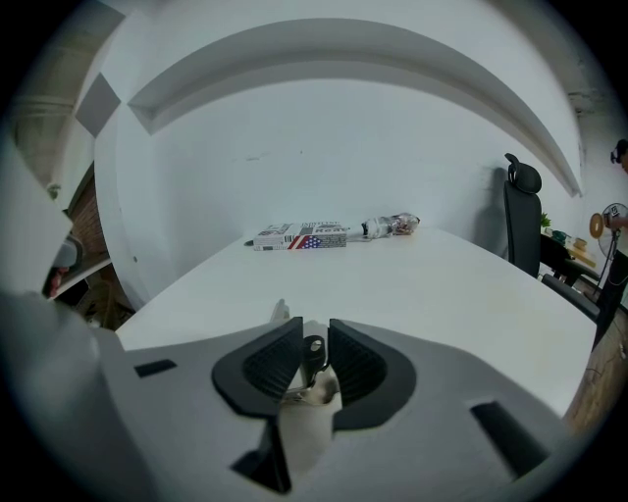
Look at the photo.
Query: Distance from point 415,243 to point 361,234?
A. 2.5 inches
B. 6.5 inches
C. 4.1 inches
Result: B
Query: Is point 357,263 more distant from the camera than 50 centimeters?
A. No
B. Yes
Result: A
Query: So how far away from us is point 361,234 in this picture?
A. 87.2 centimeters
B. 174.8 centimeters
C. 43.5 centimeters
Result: C
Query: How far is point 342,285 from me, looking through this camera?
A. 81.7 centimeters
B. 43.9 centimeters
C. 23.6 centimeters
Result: C
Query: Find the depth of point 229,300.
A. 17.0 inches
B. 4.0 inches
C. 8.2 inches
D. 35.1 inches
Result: C
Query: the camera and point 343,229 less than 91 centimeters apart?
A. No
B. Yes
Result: B
